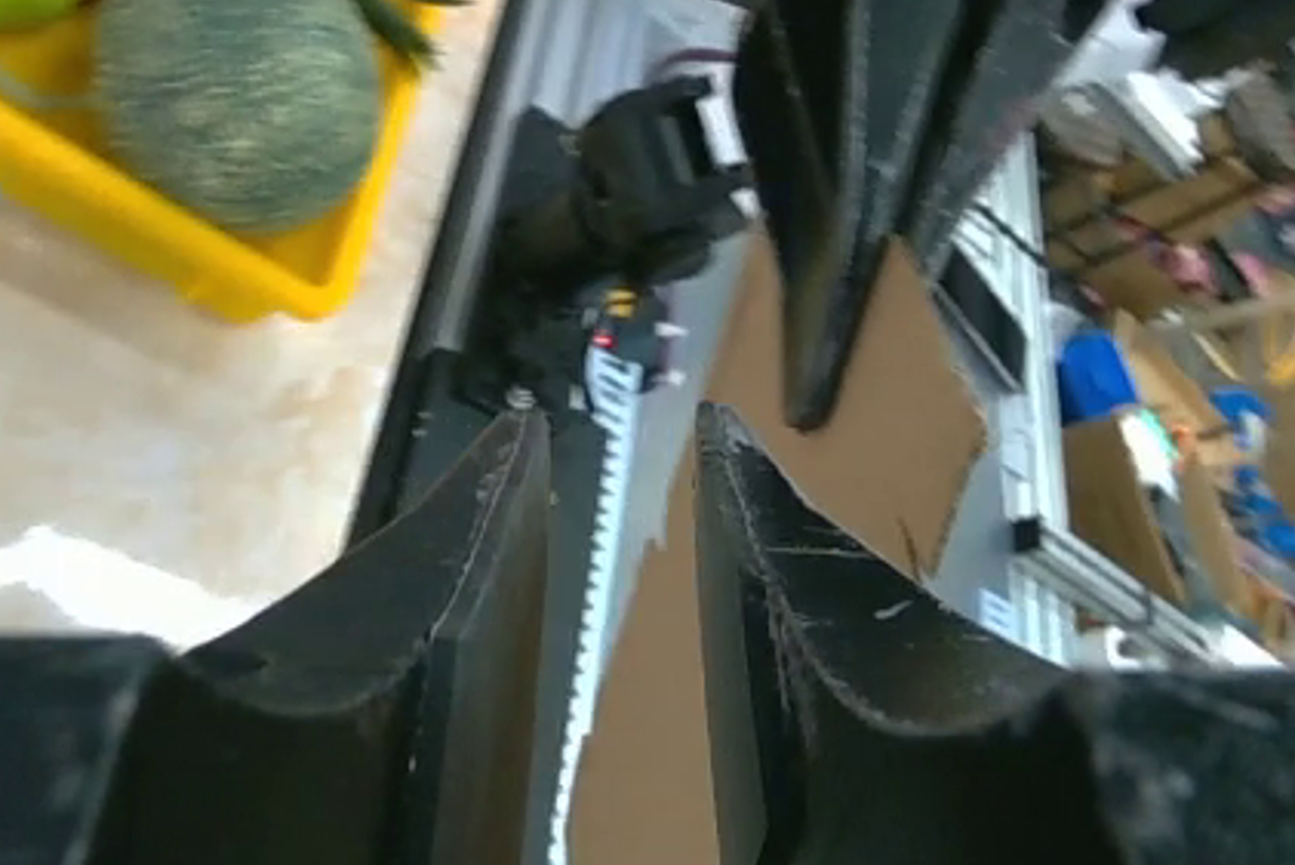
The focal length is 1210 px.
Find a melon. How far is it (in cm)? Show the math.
Location: (235, 56)
Edges: (93, 87), (379, 87)
Span in pixels = 379 - 93 = 286 px
Actual span ≈ 10.5 cm
Distance from the camera = focal length * actual span / span in pixels = 1210 * 10.5 / 286 = 44.4 cm
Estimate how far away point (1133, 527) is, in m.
2.417
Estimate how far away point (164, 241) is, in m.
0.456
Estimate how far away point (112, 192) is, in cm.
43.8
